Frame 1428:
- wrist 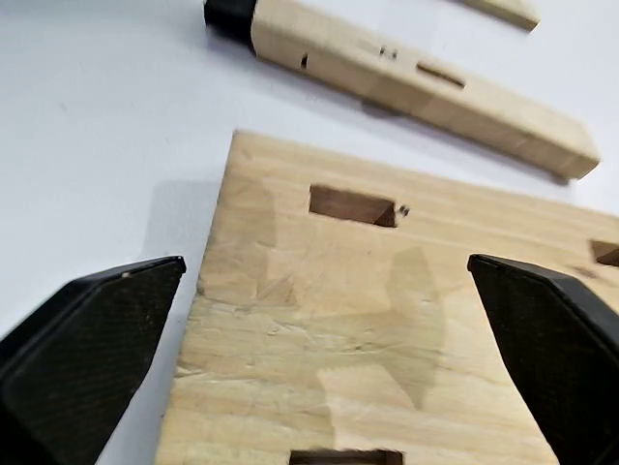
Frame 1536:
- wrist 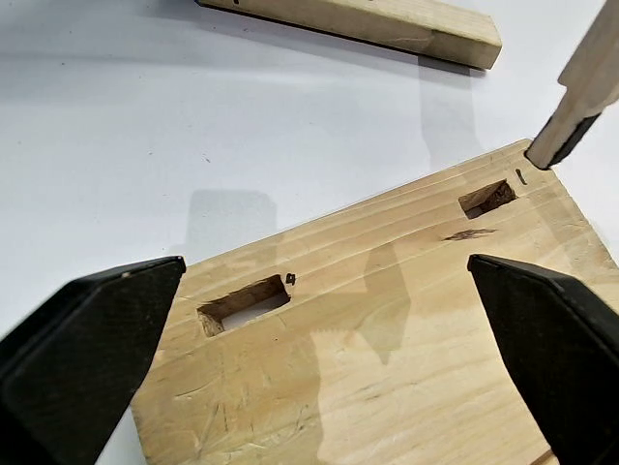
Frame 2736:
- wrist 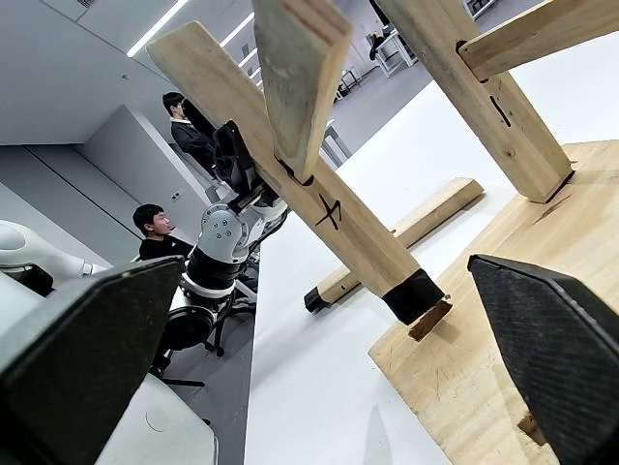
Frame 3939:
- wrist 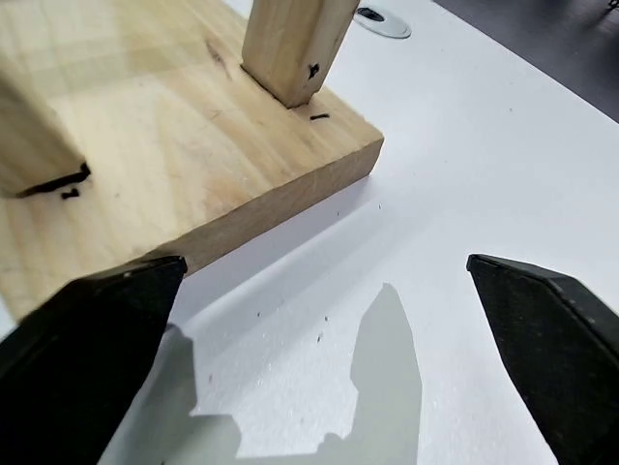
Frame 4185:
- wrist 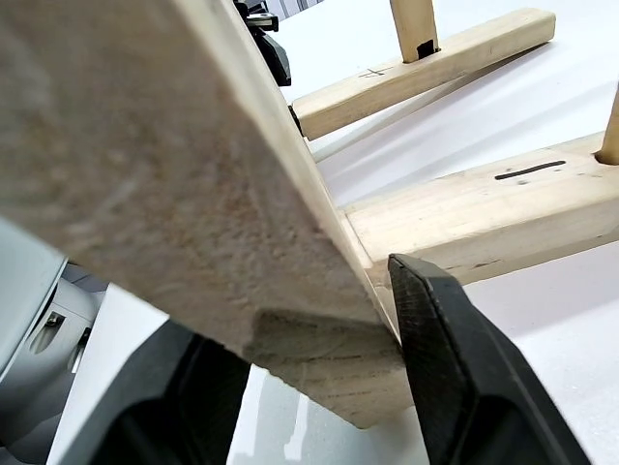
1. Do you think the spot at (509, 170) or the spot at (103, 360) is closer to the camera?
spot at (509, 170)
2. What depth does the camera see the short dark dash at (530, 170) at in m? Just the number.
0.131
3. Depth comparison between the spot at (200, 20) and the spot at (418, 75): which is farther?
spot at (418, 75)
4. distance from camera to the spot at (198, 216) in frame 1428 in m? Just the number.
0.124
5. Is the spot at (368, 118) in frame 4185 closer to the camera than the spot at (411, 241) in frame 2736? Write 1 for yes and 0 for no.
1
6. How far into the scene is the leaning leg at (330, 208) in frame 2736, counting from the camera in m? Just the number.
0.192
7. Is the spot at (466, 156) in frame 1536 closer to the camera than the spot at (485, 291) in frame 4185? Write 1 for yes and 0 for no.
0
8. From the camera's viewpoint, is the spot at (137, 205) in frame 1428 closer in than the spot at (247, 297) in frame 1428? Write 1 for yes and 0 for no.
0
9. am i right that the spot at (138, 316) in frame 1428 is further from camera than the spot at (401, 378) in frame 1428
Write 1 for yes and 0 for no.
0
